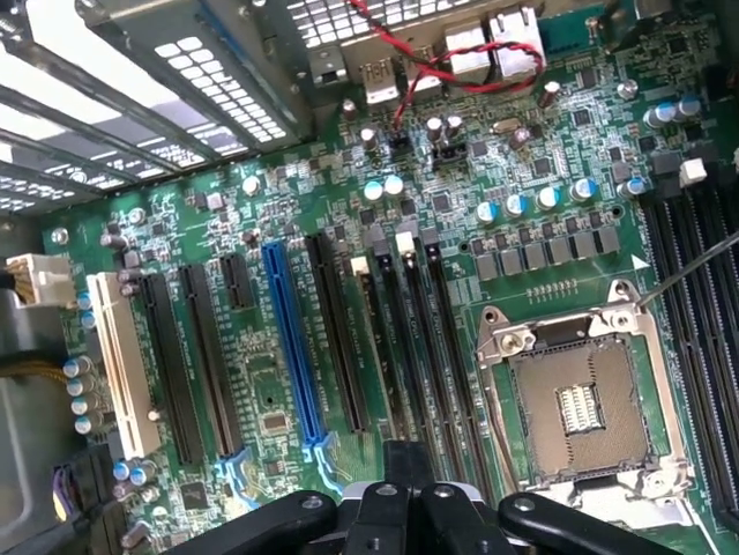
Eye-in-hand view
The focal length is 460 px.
> How wide is the empty CPU socket at 579,399 where the fingers would close on it?
0.048 meters
> Please tell me the depth of the empty CPU socket at 579,399 as seen from the camera.
0.196 meters
